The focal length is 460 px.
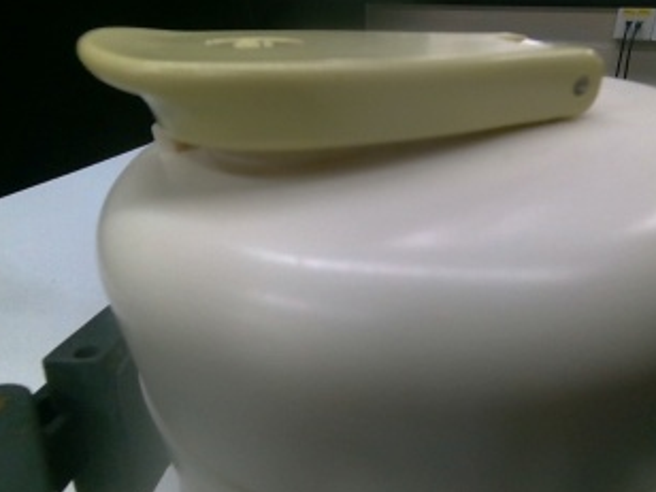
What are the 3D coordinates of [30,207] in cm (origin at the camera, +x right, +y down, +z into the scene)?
(-23.1, -3.0, 38.7)

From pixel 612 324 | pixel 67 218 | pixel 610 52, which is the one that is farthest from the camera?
pixel 610 52

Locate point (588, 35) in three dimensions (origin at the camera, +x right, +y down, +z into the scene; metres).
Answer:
(0.683, -0.553, 1.140)

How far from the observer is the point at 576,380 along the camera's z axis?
0.134 feet

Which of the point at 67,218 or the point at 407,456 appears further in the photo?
the point at 67,218

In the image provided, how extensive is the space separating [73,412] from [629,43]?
4.630 ft

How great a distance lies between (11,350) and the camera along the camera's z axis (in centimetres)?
24.3

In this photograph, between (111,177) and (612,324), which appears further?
(111,177)

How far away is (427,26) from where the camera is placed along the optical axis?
1.39 meters

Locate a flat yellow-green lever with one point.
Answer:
(341,82)

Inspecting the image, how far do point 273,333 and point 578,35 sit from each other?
1.41 meters

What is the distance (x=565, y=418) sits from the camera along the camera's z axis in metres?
0.04

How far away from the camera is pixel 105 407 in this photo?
6.5 centimetres

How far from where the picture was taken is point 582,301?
0.135 ft

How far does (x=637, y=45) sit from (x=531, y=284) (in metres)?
1.40

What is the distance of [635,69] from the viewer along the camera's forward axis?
111.7 cm

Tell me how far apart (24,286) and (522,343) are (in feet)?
1.03

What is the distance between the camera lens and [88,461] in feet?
0.23
